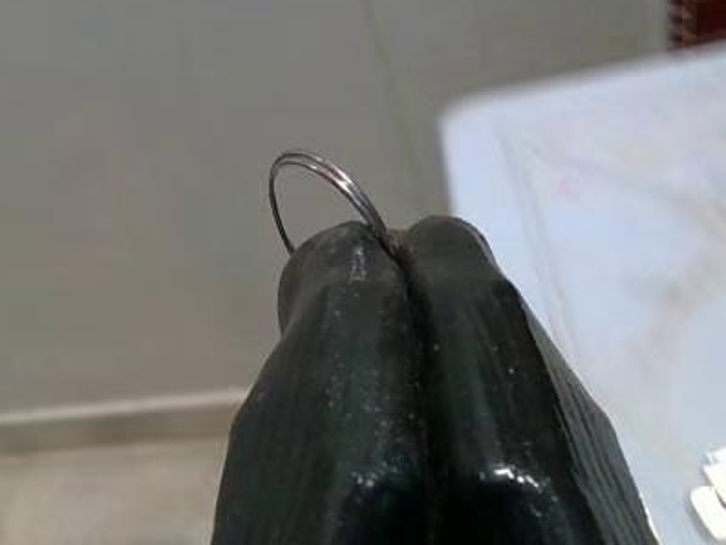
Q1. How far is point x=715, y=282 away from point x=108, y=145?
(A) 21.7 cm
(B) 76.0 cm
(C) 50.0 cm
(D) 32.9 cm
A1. B

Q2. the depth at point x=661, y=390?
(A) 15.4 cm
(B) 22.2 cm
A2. B

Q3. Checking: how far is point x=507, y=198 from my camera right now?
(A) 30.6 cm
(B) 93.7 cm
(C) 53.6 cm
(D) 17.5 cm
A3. A

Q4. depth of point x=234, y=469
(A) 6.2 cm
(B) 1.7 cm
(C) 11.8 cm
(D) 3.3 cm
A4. A

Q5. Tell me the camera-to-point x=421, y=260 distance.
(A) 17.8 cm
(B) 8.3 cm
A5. B

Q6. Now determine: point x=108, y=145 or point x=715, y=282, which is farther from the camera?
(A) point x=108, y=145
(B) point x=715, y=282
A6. A

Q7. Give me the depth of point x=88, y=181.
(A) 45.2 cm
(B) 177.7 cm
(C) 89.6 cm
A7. C

